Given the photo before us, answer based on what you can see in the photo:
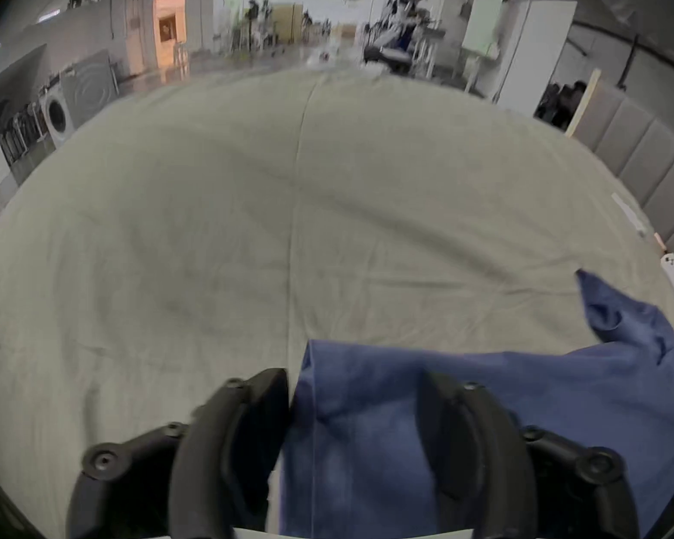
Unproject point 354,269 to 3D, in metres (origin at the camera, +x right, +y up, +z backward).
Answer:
(0.011, 0.000, -0.157)

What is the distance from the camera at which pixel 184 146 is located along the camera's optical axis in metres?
0.246

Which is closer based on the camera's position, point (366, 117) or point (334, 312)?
point (334, 312)

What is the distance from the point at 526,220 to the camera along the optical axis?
0.690 feet

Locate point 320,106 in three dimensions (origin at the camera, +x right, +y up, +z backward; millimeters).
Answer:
(-29, 254, -330)

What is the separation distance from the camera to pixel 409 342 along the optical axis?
130mm

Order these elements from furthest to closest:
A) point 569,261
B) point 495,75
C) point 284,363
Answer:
point 495,75
point 569,261
point 284,363

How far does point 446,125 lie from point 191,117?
16.70 inches

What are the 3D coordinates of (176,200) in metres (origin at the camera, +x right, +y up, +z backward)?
(-0.146, 0.061, -0.187)

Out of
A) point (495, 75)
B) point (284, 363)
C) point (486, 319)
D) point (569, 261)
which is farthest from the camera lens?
point (495, 75)

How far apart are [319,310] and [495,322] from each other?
11.7cm

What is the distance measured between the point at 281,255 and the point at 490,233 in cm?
17.8

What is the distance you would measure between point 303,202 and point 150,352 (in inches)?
6.06

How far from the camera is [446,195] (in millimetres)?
215

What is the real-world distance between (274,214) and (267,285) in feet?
0.208

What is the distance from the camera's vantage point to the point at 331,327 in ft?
0.435

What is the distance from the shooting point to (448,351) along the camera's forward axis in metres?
0.131

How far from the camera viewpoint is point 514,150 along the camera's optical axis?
332mm

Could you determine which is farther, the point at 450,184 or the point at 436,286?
the point at 450,184

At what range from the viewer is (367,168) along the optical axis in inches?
8.98

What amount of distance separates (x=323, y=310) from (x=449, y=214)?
0.470ft

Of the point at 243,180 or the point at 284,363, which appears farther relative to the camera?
the point at 243,180

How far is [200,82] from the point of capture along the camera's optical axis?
0.480m
